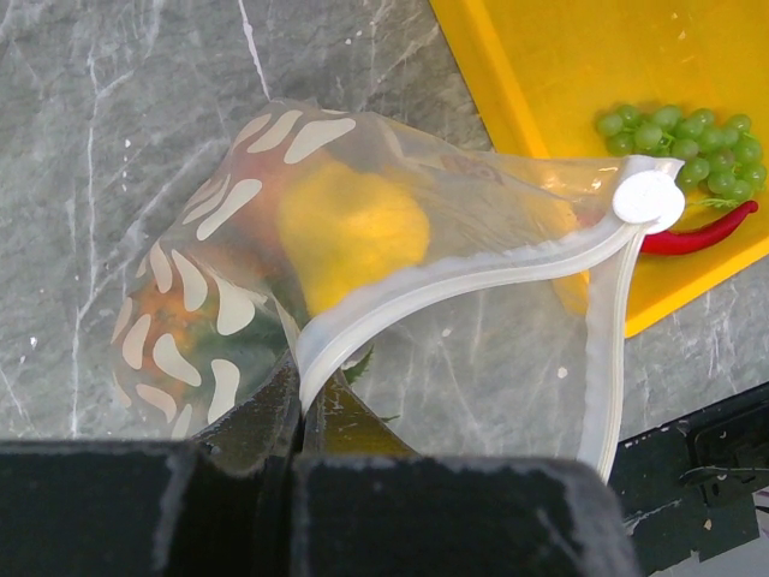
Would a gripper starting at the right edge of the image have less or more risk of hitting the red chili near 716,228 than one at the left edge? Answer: more
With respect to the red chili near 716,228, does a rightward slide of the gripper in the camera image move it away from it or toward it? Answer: toward it
